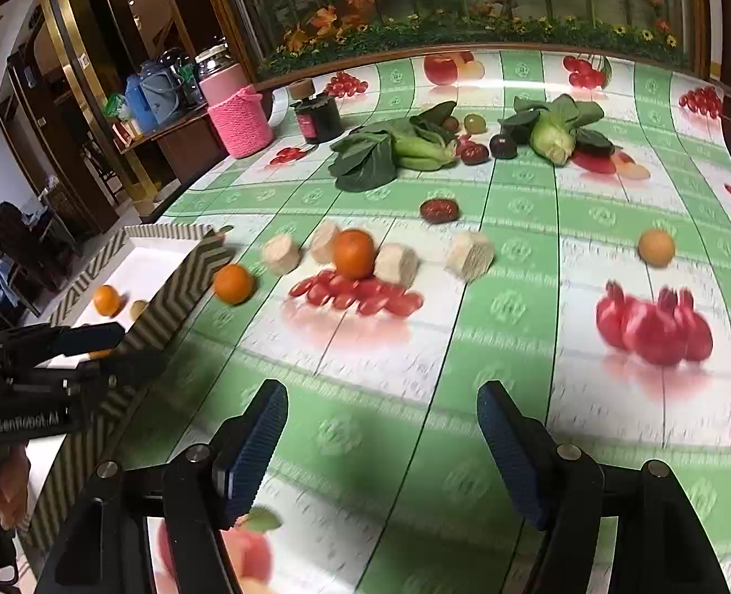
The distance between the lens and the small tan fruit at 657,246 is 15.7 centimeters.
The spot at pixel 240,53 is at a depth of 108.1 centimeters.
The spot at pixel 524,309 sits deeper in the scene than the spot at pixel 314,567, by 6.4 centimeters.
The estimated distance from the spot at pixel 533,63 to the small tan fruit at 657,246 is 34.3 centimeters.
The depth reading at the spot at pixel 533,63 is 33.8 centimeters.
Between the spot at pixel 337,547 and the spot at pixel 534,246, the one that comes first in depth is the spot at pixel 337,547.
